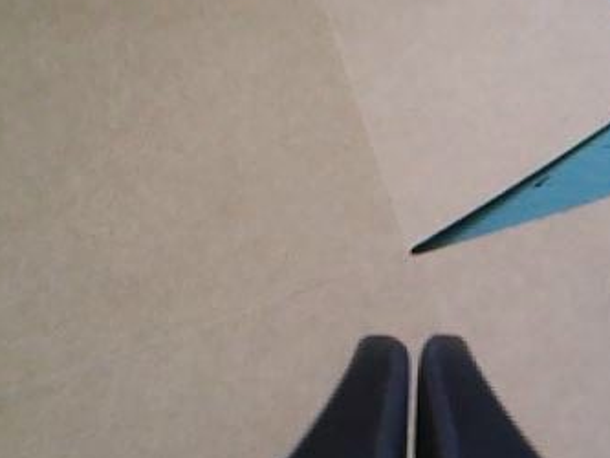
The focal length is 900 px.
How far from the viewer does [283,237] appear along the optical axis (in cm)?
28.0

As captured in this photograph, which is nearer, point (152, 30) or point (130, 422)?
point (130, 422)

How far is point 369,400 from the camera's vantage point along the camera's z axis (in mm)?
100

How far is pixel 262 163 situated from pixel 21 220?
0.255ft

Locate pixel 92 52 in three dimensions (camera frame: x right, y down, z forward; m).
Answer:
(-0.075, -0.063, 0.329)

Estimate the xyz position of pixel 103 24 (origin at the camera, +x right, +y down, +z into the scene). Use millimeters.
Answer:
(-73, -75, 335)

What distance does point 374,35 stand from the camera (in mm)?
312

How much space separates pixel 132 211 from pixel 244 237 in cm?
3.8

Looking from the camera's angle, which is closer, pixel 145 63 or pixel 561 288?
pixel 561 288

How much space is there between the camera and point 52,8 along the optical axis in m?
0.342

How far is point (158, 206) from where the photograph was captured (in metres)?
0.294

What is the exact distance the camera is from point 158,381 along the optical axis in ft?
0.869

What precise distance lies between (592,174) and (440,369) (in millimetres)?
184

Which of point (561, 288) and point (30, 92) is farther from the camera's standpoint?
point (30, 92)

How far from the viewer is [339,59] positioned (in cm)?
31.0

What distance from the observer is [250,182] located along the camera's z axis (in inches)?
11.50

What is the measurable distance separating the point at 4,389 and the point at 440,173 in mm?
141

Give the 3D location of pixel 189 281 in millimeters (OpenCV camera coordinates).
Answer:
(-34, 15, 279)

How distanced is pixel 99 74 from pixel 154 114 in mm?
29

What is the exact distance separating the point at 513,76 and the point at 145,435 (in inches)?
6.25

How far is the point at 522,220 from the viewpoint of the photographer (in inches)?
10.56
